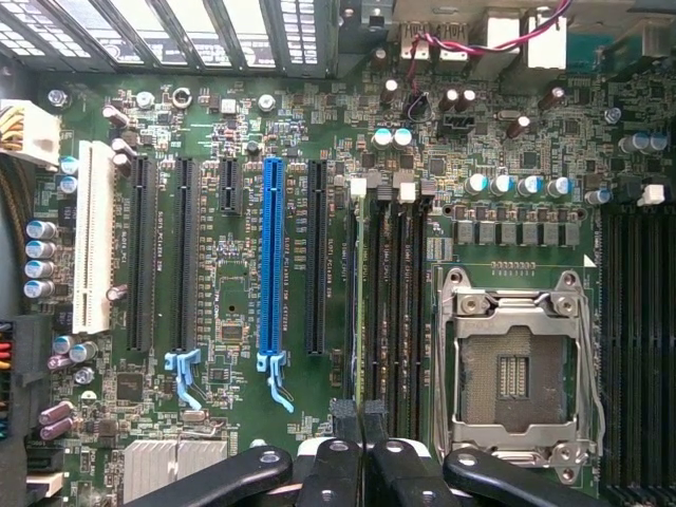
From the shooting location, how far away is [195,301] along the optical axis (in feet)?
0.648

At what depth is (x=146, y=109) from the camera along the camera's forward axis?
0.200m

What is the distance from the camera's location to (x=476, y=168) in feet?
0.666

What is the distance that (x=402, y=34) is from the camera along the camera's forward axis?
0.187 metres

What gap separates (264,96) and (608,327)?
7.96 inches

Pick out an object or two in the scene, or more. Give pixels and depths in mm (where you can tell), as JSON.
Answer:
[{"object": "ram", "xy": [359, 285]}, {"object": "socket", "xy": [518, 370], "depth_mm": 198}]

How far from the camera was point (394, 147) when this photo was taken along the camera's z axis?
0.201m

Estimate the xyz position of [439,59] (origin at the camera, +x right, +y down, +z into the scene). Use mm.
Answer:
(47, -91, 190)

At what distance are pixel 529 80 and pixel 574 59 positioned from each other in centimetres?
3.3

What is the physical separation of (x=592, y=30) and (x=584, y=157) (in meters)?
0.057

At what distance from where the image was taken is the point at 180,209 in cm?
19.4

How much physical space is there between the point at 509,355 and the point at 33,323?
217mm

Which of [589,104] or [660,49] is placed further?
[589,104]

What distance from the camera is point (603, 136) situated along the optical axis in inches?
8.09

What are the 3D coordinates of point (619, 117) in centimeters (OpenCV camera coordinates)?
(14.1, -7.0, 20.5)

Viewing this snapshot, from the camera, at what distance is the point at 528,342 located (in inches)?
7.80
